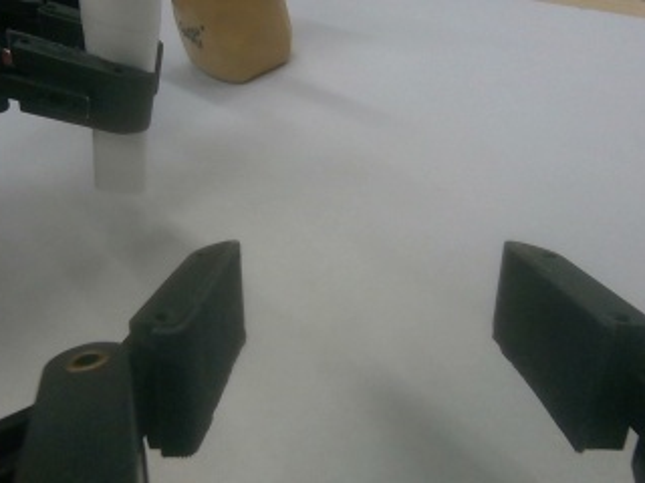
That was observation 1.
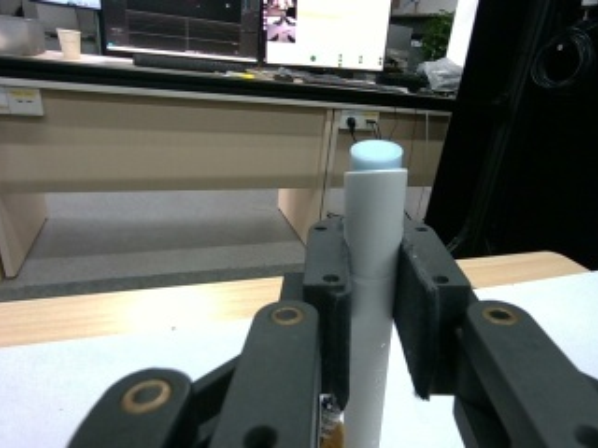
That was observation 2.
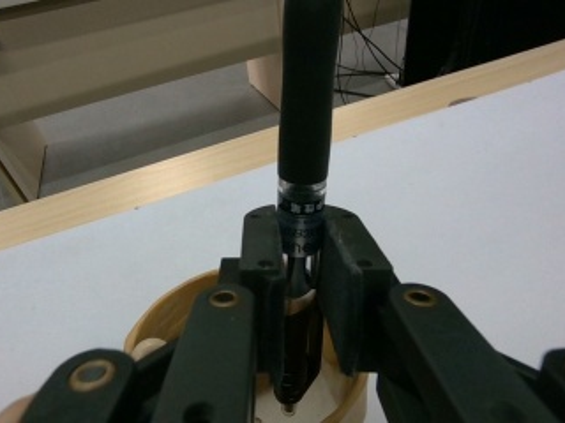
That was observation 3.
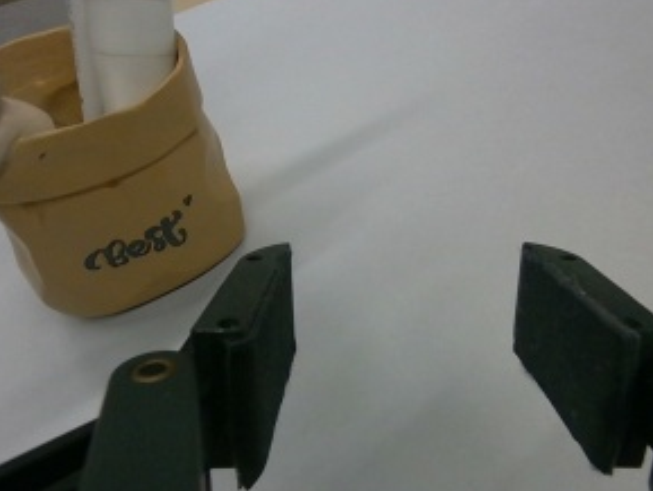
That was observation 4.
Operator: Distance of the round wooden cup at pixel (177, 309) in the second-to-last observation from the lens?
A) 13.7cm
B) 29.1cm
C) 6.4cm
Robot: A
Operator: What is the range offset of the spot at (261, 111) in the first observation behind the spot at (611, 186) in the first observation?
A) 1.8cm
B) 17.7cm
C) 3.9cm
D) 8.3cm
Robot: D
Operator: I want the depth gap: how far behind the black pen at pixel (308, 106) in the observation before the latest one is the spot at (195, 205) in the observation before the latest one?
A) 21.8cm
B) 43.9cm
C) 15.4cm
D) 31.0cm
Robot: A
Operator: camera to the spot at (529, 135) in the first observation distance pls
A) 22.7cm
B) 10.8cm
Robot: A
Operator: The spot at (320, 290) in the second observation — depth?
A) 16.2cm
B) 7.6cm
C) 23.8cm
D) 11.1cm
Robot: B
